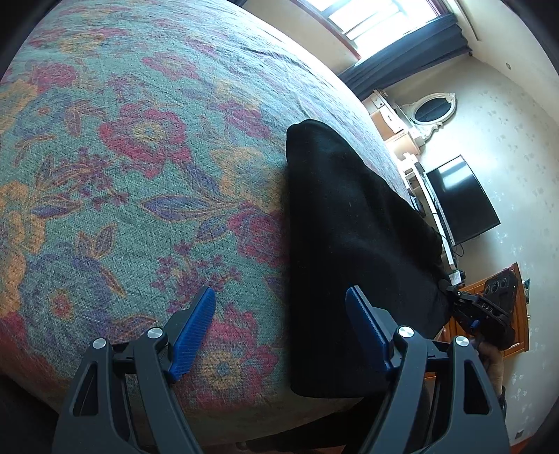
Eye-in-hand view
What distance is there between the spot at pixel [137, 342] and the spot at pixel [211, 274]? Measure in centimeters.
about 7.0 centimetres
How far apart are the spot at pixel [238, 300] and the spot at pixel [277, 193] in real space, point to point? Measure in centimeters.
about 11.2 centimetres
Which is the closer of the two, the spot at pixel [137, 342] or the spot at pixel [201, 145]?
the spot at pixel [137, 342]
